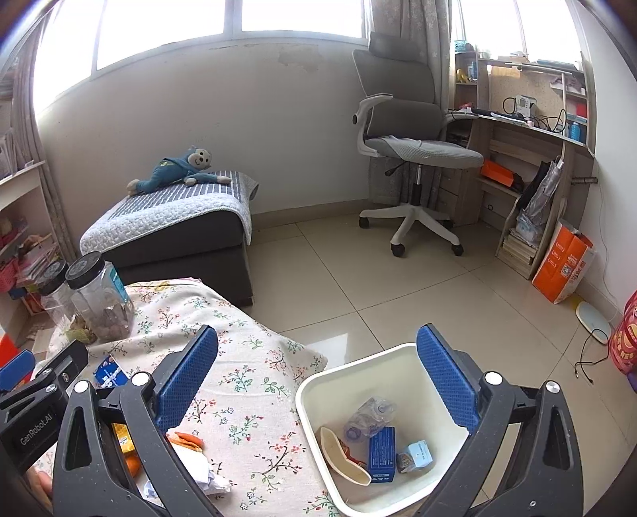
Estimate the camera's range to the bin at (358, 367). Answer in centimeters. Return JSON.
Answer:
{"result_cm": 33.2}
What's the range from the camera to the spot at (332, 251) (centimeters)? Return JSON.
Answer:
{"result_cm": 110.7}
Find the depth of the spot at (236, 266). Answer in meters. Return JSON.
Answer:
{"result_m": 0.705}
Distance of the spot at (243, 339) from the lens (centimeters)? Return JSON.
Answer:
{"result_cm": 37.6}
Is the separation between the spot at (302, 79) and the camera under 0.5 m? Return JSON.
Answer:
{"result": false}
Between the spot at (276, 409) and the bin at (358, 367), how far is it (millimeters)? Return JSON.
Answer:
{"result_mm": 133}
